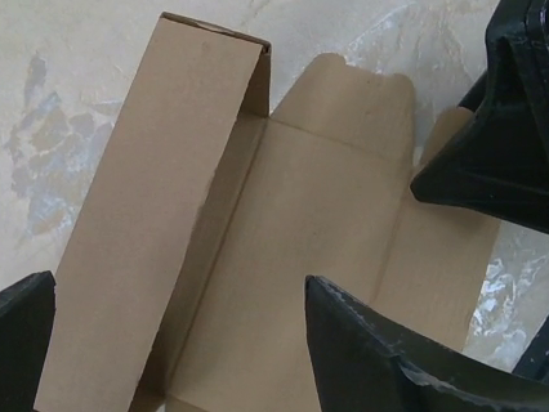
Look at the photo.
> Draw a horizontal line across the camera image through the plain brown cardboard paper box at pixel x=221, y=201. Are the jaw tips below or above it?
Below
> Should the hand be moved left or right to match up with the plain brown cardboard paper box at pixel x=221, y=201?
Right
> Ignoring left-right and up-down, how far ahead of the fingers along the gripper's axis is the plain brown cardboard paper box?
Roughly 117 mm
